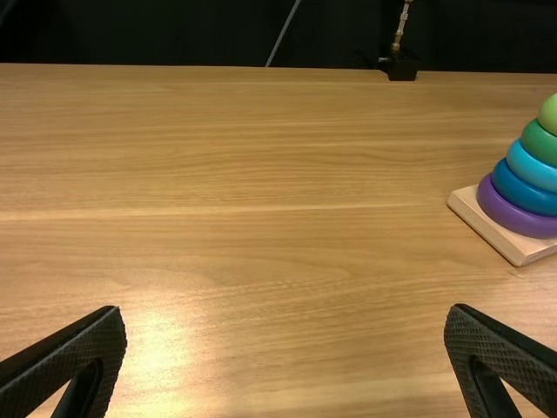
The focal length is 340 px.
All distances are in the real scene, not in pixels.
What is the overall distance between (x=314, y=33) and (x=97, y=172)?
45.6 centimetres

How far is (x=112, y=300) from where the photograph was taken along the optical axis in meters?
0.236

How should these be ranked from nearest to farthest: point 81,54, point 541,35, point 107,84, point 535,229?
point 535,229 < point 107,84 < point 81,54 < point 541,35

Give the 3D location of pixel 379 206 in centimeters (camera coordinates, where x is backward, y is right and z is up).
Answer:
(-32.6, 9.4, 0.1)

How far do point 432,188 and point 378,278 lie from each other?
0.464 feet

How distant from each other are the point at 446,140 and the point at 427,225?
173 millimetres

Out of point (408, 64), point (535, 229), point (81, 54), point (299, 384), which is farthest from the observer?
point (81, 54)

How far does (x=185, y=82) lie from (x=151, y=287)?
36.9cm

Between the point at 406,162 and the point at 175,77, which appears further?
the point at 175,77

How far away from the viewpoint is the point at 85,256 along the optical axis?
0.263 m

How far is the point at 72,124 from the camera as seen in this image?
0.406 meters

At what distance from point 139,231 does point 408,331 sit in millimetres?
222

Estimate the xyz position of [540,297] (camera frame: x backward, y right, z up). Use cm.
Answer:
(-25.7, 19.8, -6.9)

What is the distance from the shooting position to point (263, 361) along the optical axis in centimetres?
21.0

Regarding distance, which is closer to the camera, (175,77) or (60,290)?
(60,290)

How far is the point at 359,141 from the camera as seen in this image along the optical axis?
413 millimetres

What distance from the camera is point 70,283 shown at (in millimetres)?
244

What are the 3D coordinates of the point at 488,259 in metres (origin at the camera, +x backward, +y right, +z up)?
(-0.283, 0.174, -0.043)

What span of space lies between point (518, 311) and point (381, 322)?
0.345 feet

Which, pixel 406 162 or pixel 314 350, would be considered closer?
pixel 314 350

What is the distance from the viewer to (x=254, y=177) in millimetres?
349

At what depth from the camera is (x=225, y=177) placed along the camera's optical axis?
34.7cm

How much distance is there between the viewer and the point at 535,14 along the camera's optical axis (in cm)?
66.0
